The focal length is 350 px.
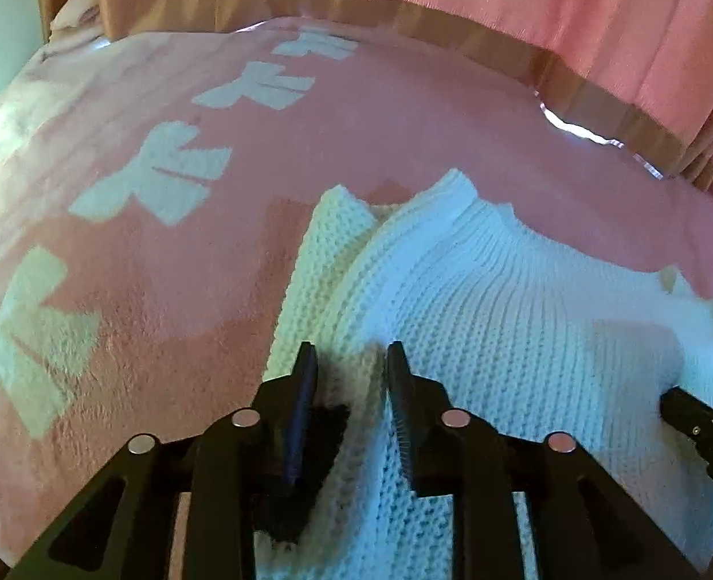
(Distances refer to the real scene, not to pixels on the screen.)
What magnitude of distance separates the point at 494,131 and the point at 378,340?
303mm

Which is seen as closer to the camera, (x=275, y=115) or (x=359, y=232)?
(x=359, y=232)

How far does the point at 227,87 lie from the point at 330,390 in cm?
30.4

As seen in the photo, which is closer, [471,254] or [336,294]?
[336,294]

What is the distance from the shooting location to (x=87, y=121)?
0.23 metres

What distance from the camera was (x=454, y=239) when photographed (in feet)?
0.62

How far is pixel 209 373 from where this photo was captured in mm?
154

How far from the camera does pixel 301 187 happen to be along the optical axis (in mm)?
229

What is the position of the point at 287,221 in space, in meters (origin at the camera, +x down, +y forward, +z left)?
(-0.041, 0.210, 0.042)

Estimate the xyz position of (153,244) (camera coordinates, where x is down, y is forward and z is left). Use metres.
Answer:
(-0.025, 0.183, 0.118)

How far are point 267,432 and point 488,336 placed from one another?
0.12 meters

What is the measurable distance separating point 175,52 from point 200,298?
0.35 metres

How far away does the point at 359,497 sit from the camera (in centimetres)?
10.1

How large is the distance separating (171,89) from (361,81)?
19.8 centimetres

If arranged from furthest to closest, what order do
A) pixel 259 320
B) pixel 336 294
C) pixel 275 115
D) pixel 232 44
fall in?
pixel 232 44 → pixel 275 115 → pixel 259 320 → pixel 336 294

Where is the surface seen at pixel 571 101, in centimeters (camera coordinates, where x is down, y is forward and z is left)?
(-24.2, 36.1, -29.1)

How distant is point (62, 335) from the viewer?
14.2 cm

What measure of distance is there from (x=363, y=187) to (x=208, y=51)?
0.28 m

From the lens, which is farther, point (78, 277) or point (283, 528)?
point (78, 277)

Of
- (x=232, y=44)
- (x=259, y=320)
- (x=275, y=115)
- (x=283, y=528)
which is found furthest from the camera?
(x=232, y=44)

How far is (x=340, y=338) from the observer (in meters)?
0.13

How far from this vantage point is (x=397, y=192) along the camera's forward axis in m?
0.24

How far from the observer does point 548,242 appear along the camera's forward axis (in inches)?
9.11
